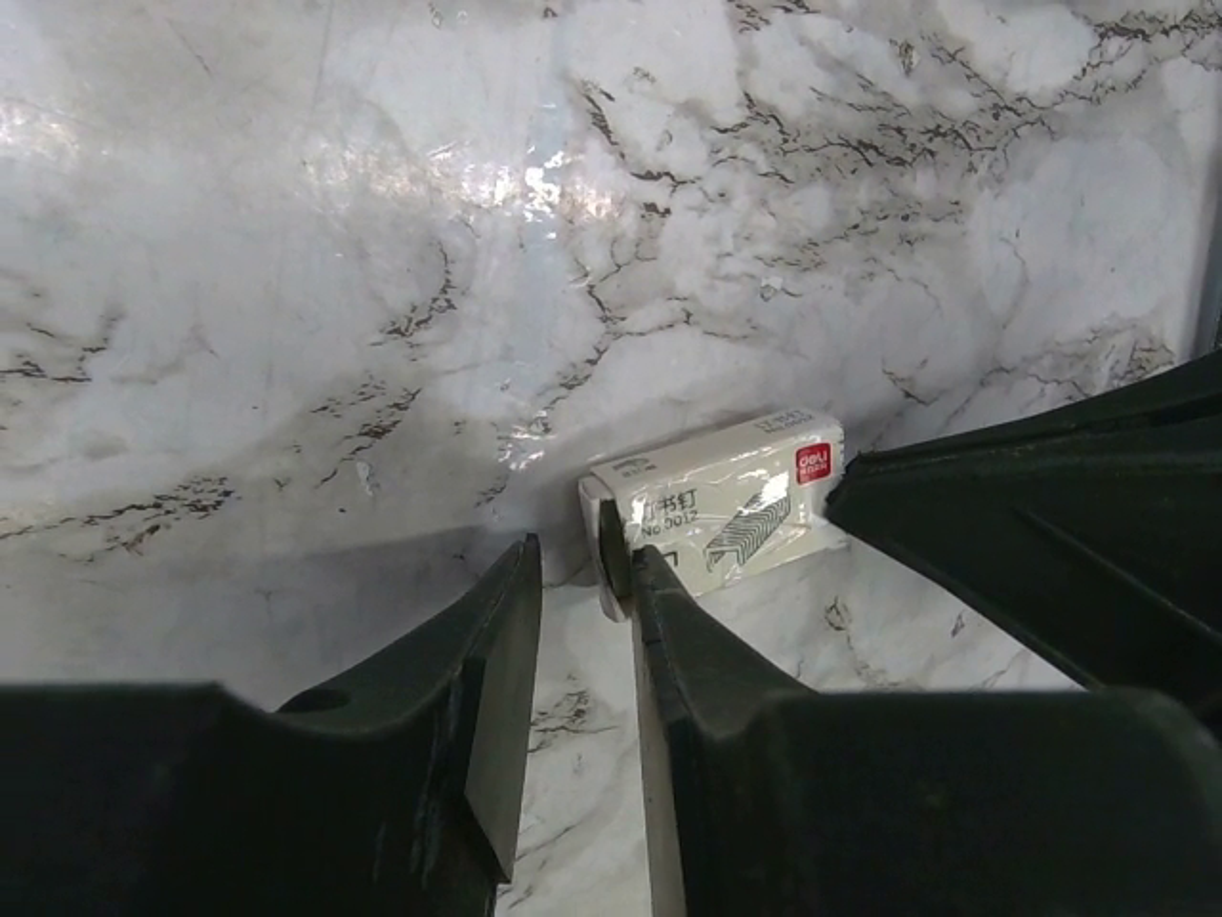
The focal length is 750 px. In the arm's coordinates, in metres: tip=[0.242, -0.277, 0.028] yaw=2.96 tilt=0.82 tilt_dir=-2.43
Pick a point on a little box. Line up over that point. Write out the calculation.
Little box: pixel (736, 501)
Where the gripper would land: (548, 540)
Offset right in the image: about 0.037 m
Offset up in the image: about 0.007 m
Image right, in the arm's axes = (cos(yaw), sin(yaw)) = (cos(2.96), sin(2.96)) = (-0.984, 0.181)
Image up, in the arm's axes = (-sin(yaw), cos(yaw)) = (-0.181, -0.984)
Move = offset right * image right + offset up * image up = 0.037 * (-0.984, 0.181) + 0.007 * (-0.181, -0.984) = (-0.038, 0.000) m
Target = tip + move = (0.242, -0.277) + (-0.038, 0.000) = (0.204, -0.277) m
Distance to move = sqrt((-0.038)^2 + 0.000^2) = 0.038 m
Already lined up (within 0.02 m)? 0.038 >= 0.02, so no
